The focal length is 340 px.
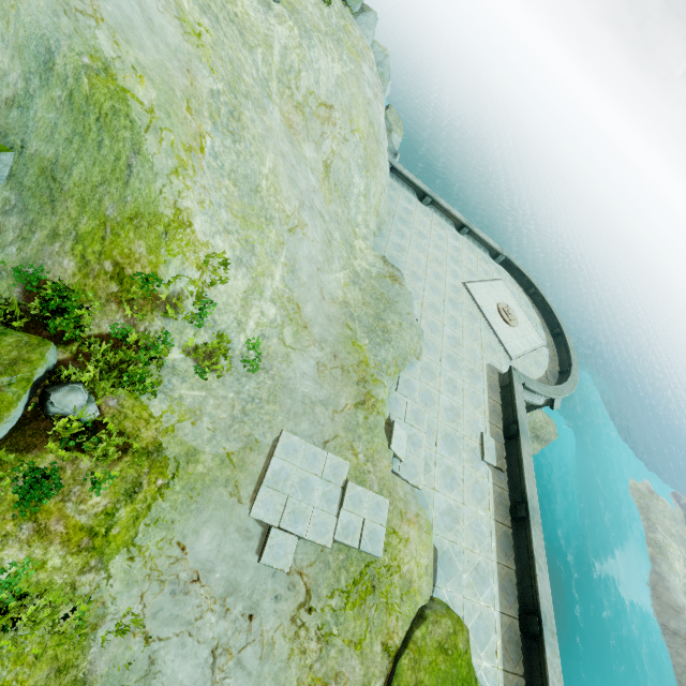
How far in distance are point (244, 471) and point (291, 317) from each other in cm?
517

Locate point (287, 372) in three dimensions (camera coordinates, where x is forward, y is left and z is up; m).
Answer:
(11.13, 1.79, -0.96)

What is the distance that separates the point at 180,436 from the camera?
8.38 meters

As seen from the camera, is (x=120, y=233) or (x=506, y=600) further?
(x=506, y=600)

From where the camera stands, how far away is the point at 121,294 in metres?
8.33

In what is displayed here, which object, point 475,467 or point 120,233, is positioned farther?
point 475,467

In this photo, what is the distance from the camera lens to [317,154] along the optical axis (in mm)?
15008

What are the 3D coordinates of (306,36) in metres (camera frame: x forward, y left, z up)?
(13.76, 1.48, 12.27)

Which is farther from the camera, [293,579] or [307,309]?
[307,309]

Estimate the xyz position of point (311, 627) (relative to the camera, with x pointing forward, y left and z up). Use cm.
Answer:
(812, 75, -673)

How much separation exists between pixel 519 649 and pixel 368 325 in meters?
12.4

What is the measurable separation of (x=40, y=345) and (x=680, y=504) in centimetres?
6985

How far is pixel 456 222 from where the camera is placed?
998 inches

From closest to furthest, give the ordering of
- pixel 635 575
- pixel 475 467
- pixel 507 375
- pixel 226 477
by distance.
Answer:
pixel 226 477 → pixel 475 467 → pixel 507 375 → pixel 635 575

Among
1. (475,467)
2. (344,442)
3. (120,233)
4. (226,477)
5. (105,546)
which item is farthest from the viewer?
(475,467)

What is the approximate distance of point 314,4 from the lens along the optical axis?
15.5 metres

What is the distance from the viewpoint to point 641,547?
38.2m

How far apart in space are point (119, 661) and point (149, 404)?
4.73 metres

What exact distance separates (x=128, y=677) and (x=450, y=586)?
9.17 metres

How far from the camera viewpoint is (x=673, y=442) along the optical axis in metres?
77.9

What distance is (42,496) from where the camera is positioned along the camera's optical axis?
236 inches

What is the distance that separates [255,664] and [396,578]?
4193 mm

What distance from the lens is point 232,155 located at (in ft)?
32.4
